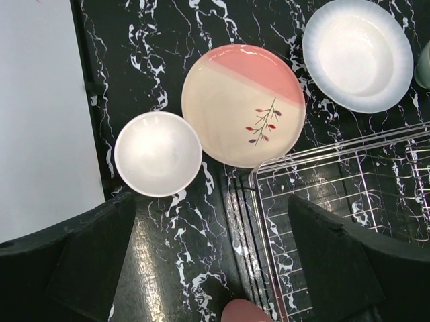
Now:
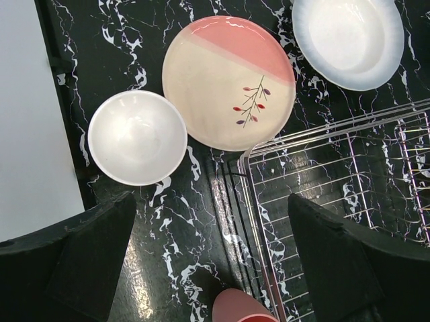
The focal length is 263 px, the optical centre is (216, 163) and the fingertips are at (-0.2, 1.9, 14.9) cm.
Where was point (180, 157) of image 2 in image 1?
[195, 172]
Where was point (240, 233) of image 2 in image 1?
[250, 246]
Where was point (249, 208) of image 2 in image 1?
[258, 221]
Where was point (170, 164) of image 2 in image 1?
[185, 178]
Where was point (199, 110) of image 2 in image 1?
[215, 129]
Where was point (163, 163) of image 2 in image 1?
[179, 176]
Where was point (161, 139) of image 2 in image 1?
[178, 155]
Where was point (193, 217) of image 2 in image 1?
[206, 228]
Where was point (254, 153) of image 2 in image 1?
[264, 169]
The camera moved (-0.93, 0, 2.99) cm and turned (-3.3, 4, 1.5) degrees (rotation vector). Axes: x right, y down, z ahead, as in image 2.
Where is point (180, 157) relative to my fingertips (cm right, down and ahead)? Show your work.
Same point in image 1: (195, 172)
Lens distortion: small
With the camera's turn undone = (195, 172) rotated by (3.3, -4, -1.5) degrees = (176, 158)
Parallax in x = 176 - 180 = -4 px, too small to triangulate
Estimated depth ≈ 32.8 cm
Right of the camera = (x - centre x) * depth / focal length = (180 - 216) * 32.8 / 263 = -4.5 cm
Down from the camera = (y - centre y) * depth / focal length = (157 - 163) * 32.8 / 263 = -0.7 cm
From the fingertips = (right, down, depth) - fingertips = (-4.5, -0.7, 32.8) - (-0.2, 1.9, 14.9) = (-4.3, -2.6, 17.9) cm
If I closed now, would that point be between the fingertips? no
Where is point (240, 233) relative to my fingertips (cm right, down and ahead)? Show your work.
Same point in image 1: (250, 246)
Lens distortion: small
With the camera's turn undone = (250, 246) rotated by (3.3, -4, -1.5) degrees = (233, 228)
Parallax in x = 233 - 240 = -7 px, too small to triangulate
Estimated depth ≈ 39.8 cm
Right of the camera = (x - centre x) * depth / focal length = (240 - 216) * 39.8 / 263 = 3.6 cm
Down from the camera = (y - centre y) * depth / focal length = (233 - 163) * 39.8 / 263 = 10.6 cm
From the fingertips = (right, down, depth) - fingertips = (3.6, 10.6, 39.8) - (-0.2, 1.9, 14.9) = (3.8, 8.7, 24.9) cm
If I closed now, would that point be between the fingertips? no
